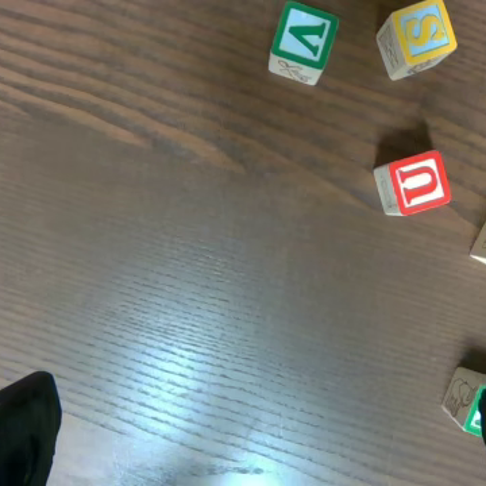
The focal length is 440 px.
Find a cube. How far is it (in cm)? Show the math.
Pixel: (307, 26)
Edges: (275, 34), (329, 52)
Size in pixels = sqrt((329 - 275)^2 + (52 - 34)^2) = 57 px
Actual size ≈ 3.0 cm
Distance from the camera = focal length * actual size / size in pixels = 440 * 3.0 / 57 = 23.2 cm
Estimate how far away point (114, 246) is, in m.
0.268
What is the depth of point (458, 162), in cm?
27.1
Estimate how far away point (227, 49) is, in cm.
26.1
